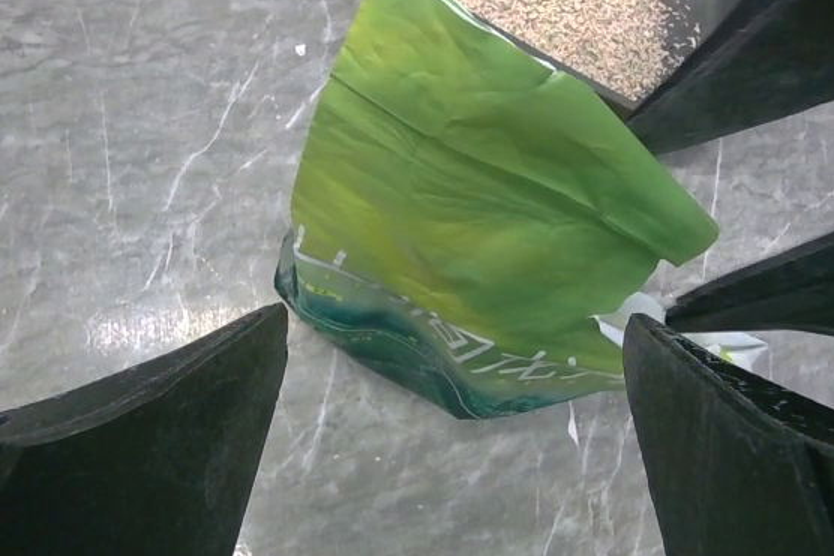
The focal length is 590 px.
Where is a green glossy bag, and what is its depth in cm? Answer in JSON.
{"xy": [482, 210], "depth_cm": 18.4}
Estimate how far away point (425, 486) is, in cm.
40.8
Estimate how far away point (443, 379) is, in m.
0.302
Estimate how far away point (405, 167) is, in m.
0.176
